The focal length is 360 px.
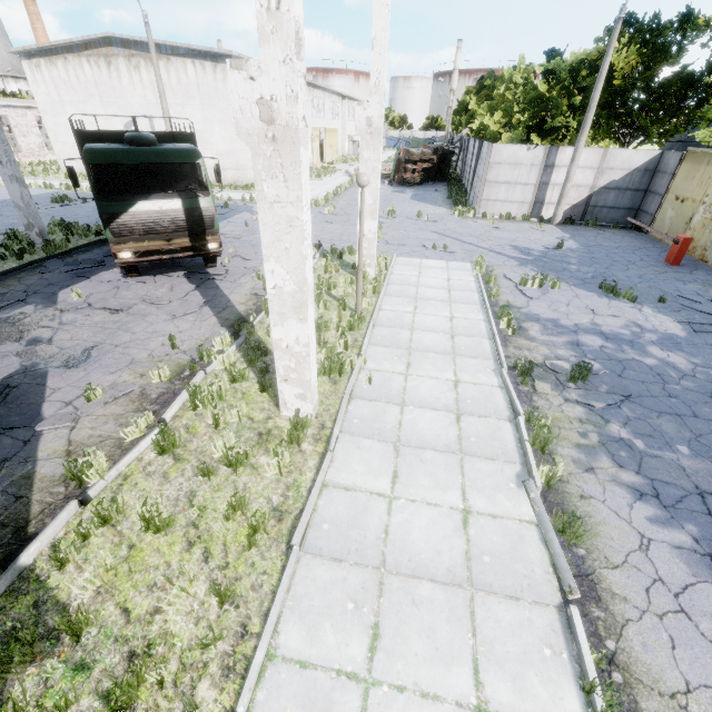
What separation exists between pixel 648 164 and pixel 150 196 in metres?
23.3

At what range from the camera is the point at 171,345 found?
25.6 feet

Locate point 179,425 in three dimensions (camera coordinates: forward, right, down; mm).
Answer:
(6016, -2980, 1175)

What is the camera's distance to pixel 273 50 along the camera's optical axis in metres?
3.58

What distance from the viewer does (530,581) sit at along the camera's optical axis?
409 centimetres

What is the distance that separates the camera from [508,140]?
70.2ft

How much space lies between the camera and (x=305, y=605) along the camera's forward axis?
382cm

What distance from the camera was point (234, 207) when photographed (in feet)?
70.2

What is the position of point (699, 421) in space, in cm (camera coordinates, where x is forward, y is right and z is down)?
(649, 626, 119)

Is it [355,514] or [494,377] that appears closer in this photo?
[355,514]

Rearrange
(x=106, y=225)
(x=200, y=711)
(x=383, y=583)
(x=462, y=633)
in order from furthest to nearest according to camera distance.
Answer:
(x=106, y=225), (x=383, y=583), (x=462, y=633), (x=200, y=711)

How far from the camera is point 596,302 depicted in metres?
11.0

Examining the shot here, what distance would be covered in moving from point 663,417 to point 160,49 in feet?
109

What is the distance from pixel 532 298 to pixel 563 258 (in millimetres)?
5308

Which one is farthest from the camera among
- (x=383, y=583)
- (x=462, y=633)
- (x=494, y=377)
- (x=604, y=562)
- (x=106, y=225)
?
(x=106, y=225)

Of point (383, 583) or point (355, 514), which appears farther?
point (355, 514)

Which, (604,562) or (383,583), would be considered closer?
(383,583)

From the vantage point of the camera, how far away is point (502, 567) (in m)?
4.21

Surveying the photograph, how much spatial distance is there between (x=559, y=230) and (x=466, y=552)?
1938 cm

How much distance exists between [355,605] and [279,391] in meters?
3.29

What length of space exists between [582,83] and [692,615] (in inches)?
950

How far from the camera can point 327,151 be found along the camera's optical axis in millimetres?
46000

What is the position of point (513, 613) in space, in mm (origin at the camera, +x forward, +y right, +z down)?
(3816, 1688, 2761)
